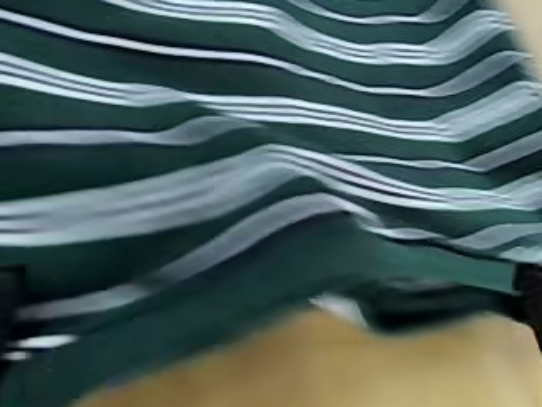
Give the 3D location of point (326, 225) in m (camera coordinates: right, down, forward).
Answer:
(0.011, 0.005, 0.105)

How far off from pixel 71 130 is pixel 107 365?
50mm

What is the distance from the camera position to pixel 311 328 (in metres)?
0.15

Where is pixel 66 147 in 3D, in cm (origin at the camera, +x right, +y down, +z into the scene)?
(-4.2, -1.2, 10.4)

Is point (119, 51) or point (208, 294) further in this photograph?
point (119, 51)

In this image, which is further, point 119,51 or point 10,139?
point 119,51

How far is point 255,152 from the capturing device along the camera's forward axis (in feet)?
0.38

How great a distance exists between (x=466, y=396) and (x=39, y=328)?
13.2 centimetres

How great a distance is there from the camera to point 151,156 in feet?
0.36

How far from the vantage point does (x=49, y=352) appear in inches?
3.26

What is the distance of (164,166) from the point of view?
0.360 feet

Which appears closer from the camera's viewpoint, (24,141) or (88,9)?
(24,141)

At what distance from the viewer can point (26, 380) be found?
79 millimetres

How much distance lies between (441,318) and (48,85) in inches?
4.62

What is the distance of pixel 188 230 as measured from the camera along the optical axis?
4.01 inches

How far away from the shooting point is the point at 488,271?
129 mm

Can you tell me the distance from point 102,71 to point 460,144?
0.14 metres

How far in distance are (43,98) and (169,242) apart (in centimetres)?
4.2

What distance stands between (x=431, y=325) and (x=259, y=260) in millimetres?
70

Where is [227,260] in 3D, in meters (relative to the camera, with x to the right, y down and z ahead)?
(-0.009, 0.011, 0.099)

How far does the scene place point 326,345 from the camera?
14.5cm
